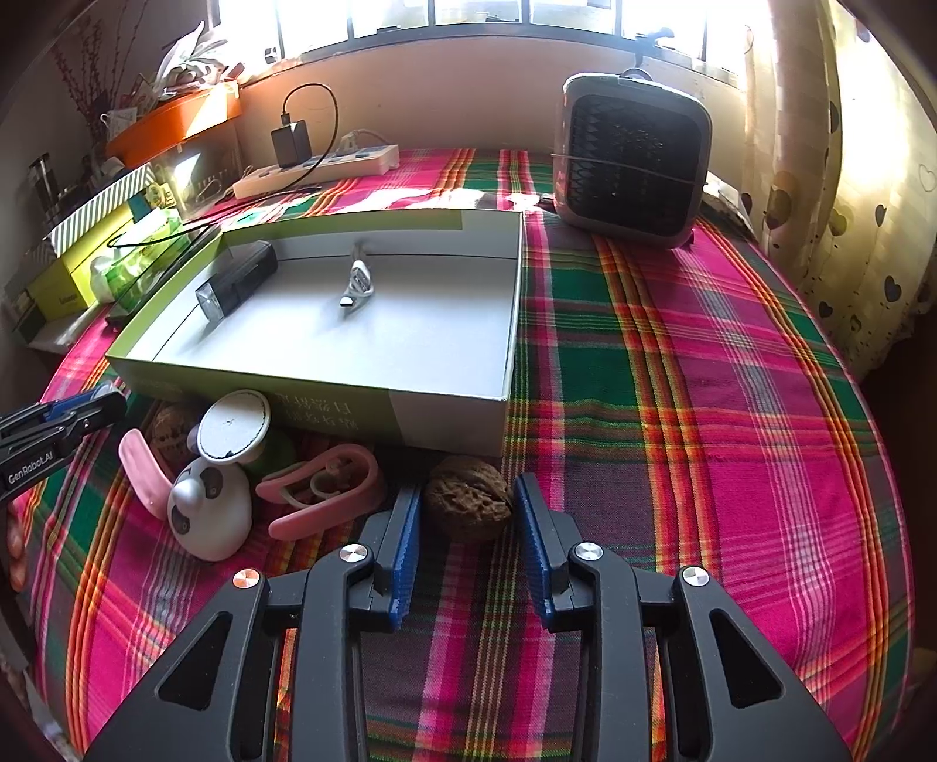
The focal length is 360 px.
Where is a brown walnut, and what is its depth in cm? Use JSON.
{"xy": [467, 499], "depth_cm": 10.6}
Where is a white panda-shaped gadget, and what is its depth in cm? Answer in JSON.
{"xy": [208, 516], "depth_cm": 10.3}
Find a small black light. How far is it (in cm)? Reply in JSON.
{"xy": [235, 282], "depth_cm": 20.0}
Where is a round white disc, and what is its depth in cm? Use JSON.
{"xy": [235, 425], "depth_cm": 11.2}
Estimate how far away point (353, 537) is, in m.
0.119
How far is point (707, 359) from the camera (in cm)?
16.8
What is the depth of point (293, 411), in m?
0.132
